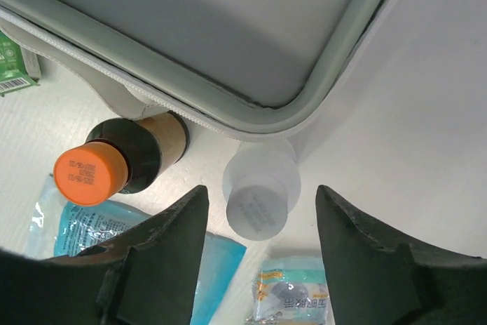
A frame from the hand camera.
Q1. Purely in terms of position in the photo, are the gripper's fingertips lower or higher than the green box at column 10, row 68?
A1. lower

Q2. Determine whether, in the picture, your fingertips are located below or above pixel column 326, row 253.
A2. above

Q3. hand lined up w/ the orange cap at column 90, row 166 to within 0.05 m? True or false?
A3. false

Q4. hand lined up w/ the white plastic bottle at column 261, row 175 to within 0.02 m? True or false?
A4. true

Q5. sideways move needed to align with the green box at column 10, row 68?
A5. left 17.3 cm

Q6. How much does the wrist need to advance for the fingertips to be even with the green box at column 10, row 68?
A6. 9.6 cm

